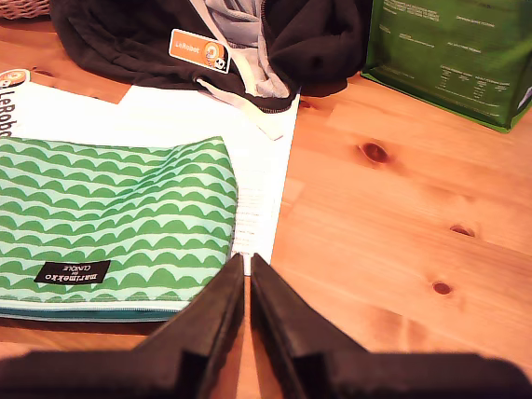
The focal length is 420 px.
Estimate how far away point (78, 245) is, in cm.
31.8
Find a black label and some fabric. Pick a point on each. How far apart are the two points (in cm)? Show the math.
Black label: pixel (54, 272), depth ≈ 29.9 cm
Fabric: pixel (152, 212), depth ≈ 31.2 cm
Offset across the image ≈ 7.8 cm
Depth offset = 31.2 − 29.9 = 1.3 cm
Distance = √(offset across the image² + depth offset²) = √(7.8² + 1.3²) = 7.9 cm
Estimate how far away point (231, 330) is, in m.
0.098
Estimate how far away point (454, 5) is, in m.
0.405
